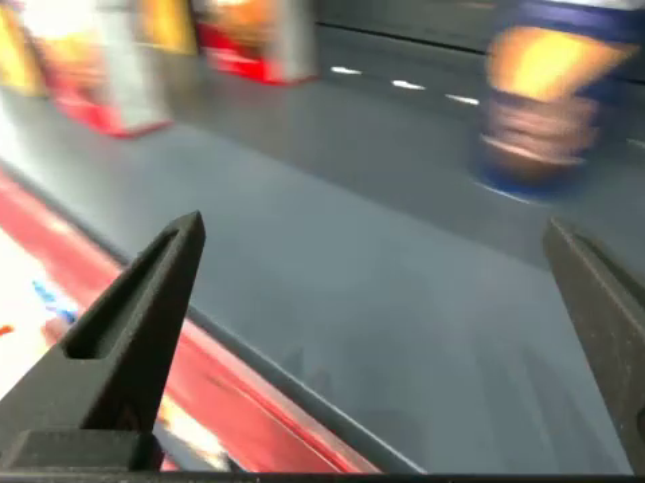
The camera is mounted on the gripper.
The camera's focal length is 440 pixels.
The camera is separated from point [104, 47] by 31.6 cm.
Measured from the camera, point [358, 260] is 23.0 cm away.
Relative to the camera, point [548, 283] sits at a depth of 20.6 cm.
